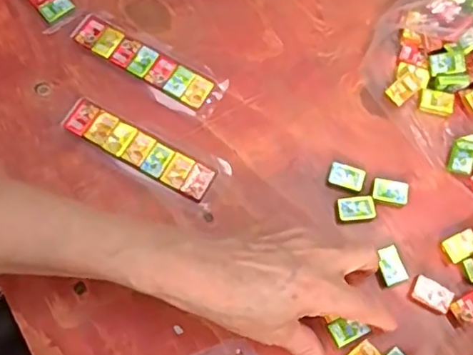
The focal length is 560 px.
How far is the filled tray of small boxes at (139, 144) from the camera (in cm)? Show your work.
Opposite edges: (69, 111), (208, 189)
Actual size ~ 11.9 cm
Size in pixels = sqrt((208 - 69)**2 + (189 - 111)**2) = 159 px
Depth = focal length * actual size / size in pixels = 560 * 11.9 / 159 = 41.9 cm
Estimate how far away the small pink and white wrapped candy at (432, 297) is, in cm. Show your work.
Opposite edges: (413, 285), (451, 304)
Actual size ~ 2.9 cm
Size in pixels = sqrt((451 - 413)**2 + (304 - 285)**2) = 42 px
Depth = focal length * actual size / size in pixels = 560 * 2.9 / 42 = 38.7 cm
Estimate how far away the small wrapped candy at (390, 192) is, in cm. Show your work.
Opposite edges: (371, 189), (408, 196)
Actual size ~ 2.8 cm
Size in pixels = sqrt((408 - 371)**2 + (196 - 189)**2) = 38 px
Depth = focal length * actual size / size in pixels = 560 * 2.8 / 38 = 41.3 cm
